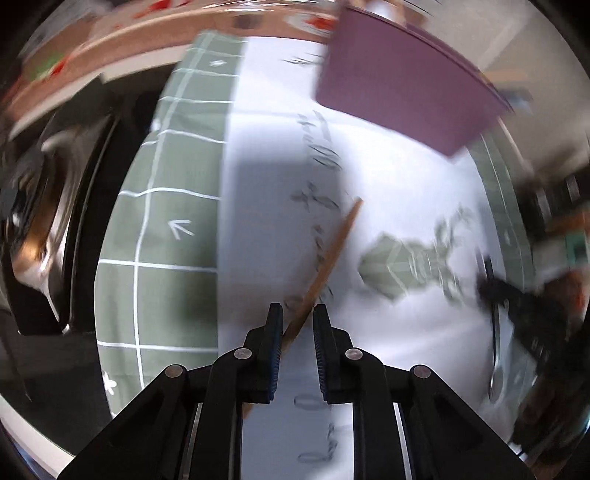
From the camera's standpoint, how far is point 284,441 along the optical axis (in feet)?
0.348

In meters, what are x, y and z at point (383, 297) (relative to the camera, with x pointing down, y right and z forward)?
(0.033, 0.060, 0.146)

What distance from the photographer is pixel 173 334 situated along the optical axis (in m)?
0.108

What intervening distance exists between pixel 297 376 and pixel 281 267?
0.221ft

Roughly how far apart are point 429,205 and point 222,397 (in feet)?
0.672

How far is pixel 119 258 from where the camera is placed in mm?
103

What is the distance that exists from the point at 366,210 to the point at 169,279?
140mm

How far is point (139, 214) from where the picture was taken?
114mm

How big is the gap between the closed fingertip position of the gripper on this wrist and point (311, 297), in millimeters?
12

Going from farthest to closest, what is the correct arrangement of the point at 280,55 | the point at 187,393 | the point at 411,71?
the point at 280,55
the point at 411,71
the point at 187,393

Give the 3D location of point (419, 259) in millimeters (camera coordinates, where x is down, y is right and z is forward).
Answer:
(8, 96, 160)

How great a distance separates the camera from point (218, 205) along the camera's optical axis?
138 mm

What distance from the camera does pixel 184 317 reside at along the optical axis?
0.113m

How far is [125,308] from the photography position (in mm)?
99

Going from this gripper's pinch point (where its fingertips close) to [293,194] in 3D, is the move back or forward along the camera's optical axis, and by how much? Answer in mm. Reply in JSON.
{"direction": "forward", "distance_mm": 22}

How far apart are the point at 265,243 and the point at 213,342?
0.221ft

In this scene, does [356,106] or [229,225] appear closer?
[229,225]

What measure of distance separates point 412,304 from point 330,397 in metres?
0.110

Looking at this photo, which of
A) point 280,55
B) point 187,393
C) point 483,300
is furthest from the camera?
point 280,55

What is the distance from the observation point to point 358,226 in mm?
157

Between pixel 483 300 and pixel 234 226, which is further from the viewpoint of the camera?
pixel 483 300

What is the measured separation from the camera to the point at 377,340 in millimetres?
134

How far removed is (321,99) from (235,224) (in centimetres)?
14.1

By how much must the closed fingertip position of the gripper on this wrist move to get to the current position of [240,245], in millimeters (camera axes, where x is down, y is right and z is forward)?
(-37, -33, 6)

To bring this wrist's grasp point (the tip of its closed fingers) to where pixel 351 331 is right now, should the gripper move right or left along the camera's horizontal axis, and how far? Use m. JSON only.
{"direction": "right", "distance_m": 0.035}

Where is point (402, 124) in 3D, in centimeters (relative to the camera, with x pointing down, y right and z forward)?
(-12.2, 10.4, 18.0)
